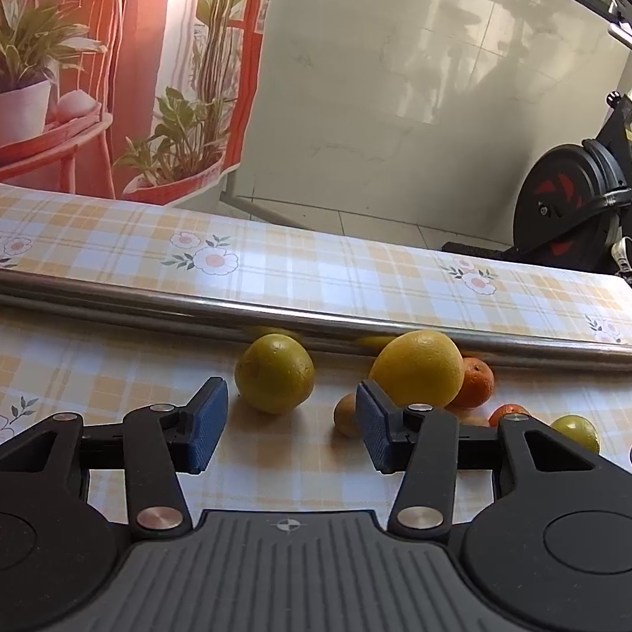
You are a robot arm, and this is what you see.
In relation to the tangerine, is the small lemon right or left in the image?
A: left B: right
A
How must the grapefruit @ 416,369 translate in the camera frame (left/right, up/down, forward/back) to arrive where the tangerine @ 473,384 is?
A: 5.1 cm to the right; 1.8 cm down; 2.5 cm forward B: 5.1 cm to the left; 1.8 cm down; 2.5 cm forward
A
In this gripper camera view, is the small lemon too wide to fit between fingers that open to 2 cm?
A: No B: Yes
B
